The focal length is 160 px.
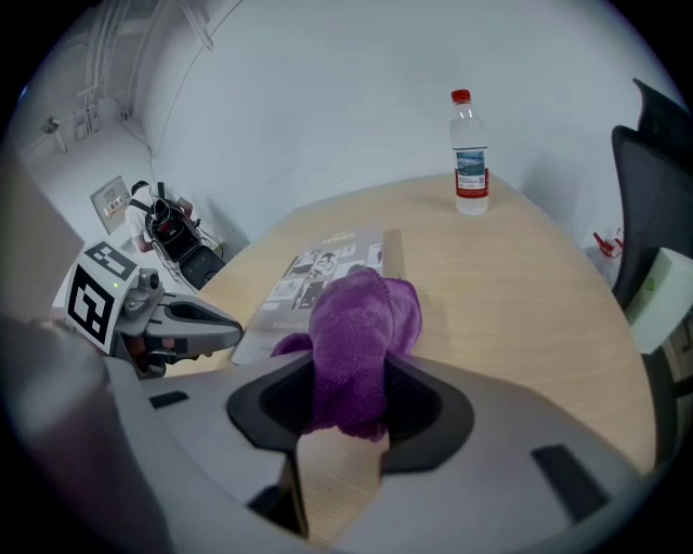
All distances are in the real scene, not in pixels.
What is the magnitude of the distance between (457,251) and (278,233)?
64.3cm

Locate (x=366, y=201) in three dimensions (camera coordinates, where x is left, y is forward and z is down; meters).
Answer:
(-0.059, 0.557, -0.264)

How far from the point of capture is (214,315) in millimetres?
163

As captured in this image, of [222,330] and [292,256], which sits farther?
[292,256]

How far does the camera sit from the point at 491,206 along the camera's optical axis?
0.921 ft

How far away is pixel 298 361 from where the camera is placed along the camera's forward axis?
0.279ft

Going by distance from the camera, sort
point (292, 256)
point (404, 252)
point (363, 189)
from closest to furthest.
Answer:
1. point (404, 252)
2. point (292, 256)
3. point (363, 189)

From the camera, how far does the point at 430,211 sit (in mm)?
344

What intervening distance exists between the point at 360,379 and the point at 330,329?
1.32 inches

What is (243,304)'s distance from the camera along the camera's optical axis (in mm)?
305

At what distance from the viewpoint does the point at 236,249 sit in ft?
5.01

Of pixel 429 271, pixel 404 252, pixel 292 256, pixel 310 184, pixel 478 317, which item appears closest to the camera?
pixel 478 317

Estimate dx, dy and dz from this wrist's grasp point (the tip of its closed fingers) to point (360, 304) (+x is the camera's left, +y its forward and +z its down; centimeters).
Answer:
(-1.4, 0.1, -3.4)

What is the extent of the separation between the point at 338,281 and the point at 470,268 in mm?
177

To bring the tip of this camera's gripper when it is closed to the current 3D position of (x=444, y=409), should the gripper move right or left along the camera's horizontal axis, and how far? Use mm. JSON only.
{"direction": "right", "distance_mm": 43}

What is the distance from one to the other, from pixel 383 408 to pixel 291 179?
1.06 m

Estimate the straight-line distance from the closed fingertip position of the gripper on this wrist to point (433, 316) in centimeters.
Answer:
10.7

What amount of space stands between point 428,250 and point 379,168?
24.48 inches

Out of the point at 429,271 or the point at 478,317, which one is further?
the point at 429,271

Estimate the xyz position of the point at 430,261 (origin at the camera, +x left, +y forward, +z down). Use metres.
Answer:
(-0.116, 0.222, -0.020)

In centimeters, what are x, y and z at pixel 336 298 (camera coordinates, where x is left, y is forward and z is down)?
(1.0, 11.1, 1.6)

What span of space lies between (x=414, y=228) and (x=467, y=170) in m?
0.15

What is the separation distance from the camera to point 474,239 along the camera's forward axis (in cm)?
22.3

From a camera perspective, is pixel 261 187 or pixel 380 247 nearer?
pixel 380 247

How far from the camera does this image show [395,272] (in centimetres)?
23.0

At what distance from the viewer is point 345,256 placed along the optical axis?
0.764 ft

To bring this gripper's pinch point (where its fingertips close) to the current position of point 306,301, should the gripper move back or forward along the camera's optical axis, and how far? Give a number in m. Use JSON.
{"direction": "forward", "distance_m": 0.081}
